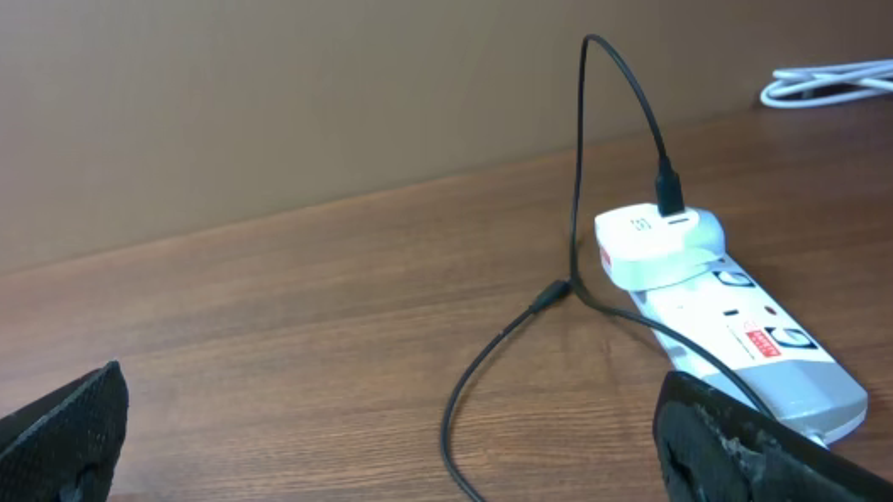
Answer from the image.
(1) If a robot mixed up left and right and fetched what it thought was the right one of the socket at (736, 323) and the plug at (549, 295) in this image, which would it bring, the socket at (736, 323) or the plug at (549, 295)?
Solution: the plug
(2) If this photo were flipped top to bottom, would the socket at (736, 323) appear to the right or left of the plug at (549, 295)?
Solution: right
